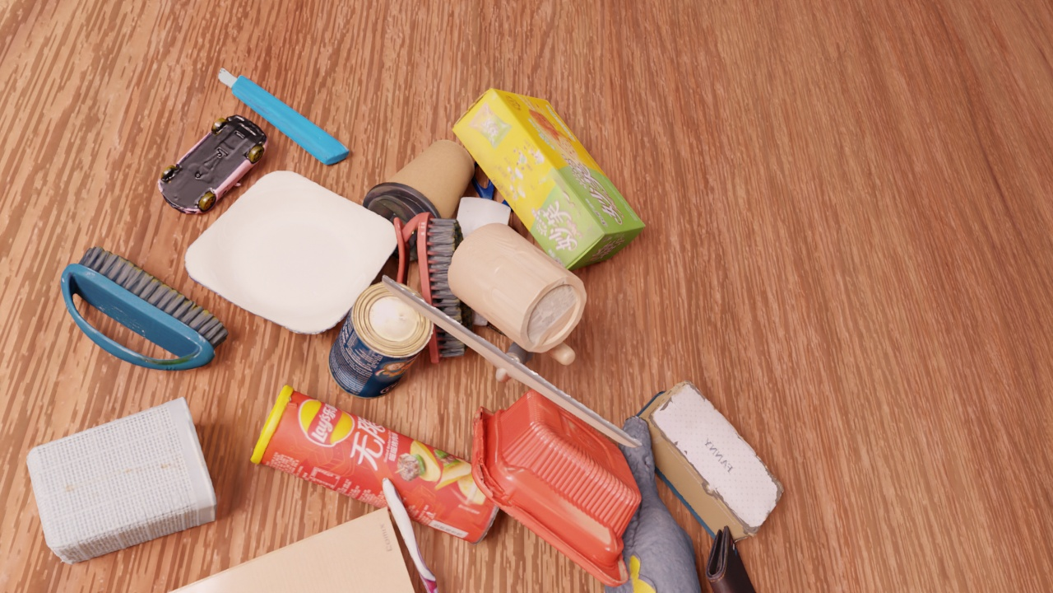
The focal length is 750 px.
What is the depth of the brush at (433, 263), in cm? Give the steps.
Opposite edges: (427, 212), (434, 363)
Physical span parallel to the image plane ≈ 15.0 cm
Span in pixels = √((434 − 427)² + (363 − 212)²) = 151 px
Distance from the camera = focal length × physical span / span in pixels = 750 × 15.0 / 151 = 74.5 cm
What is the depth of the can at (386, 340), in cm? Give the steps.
Opposite edges: (405, 303), (341, 388)
Physical span parallel to the image plane ≈ 10.0 cm
Span in pixels = √((405 − 341)² + (388 − 303)²) = 106 px
Distance from the camera = focal length × physical span / span in pixels = 750 × 10.0 / 106 = 70.8 cm
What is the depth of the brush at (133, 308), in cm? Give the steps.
Opposite edges: (64, 269), (210, 361)
Physical span parallel to the image plane ≈ 15.0 cm
Span in pixels = √((210 − 64)² + (361 − 269)²) = 173 px
Distance from the camera = focal length × physical span / span in pixels = 750 × 15.0 / 173 = 65.0 cm
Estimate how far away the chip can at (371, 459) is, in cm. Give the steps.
Opposite edges: (265, 422), (496, 514)
Physical span parallel to the image plane ≈ 22.3 cm
Span in pixels = √((496 − 265)² + (514 − 422)²) = 249 px
Distance from the camera = focal length × physical span / span in pixels = 750 × 22.3 / 249 = 67.2 cm
